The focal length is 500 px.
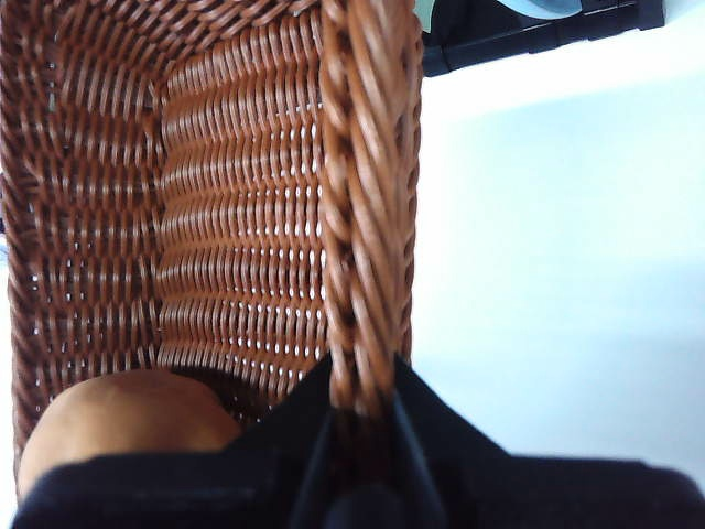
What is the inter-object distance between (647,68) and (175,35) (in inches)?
12.39

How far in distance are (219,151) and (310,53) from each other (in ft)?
0.192

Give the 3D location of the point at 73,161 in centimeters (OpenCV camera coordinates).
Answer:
(-12.9, -4.6, 22.4)

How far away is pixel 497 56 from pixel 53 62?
1.124 ft

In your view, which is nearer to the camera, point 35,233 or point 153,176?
point 35,233

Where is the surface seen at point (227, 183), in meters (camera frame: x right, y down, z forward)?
(-0.056, -0.034, 0.210)

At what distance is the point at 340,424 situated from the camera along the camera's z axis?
0.101 meters

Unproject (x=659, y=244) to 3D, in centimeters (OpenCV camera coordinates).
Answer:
(17.9, -1.1, 30.0)

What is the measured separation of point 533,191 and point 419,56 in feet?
0.894

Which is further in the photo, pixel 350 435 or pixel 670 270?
pixel 670 270

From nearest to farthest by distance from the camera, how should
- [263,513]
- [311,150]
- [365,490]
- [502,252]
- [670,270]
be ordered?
[263,513], [365,490], [311,150], [670,270], [502,252]

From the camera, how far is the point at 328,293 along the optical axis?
10.2cm

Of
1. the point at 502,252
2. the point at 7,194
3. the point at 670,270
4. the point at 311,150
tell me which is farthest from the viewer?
the point at 502,252

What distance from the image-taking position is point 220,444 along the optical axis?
17.1 cm

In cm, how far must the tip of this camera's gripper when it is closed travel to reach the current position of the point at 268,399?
8.0

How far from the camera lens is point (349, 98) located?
99mm

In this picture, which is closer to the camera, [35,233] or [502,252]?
[35,233]

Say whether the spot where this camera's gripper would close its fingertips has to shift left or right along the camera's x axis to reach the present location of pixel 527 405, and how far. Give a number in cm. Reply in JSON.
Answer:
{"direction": "right", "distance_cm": 10.0}

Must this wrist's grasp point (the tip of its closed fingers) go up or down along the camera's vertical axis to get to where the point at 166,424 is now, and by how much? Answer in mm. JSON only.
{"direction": "down", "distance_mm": 24}

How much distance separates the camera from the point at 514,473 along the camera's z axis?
0.057 metres

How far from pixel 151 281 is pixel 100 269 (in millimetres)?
22

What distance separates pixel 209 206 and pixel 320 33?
85 mm

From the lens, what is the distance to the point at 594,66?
0.376 meters

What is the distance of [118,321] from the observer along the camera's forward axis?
0.233m

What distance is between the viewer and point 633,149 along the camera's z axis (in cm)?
33.3

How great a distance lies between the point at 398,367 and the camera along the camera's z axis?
110mm

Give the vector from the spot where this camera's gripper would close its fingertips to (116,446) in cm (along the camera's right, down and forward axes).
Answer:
(-7.6, 2.7, 3.1)
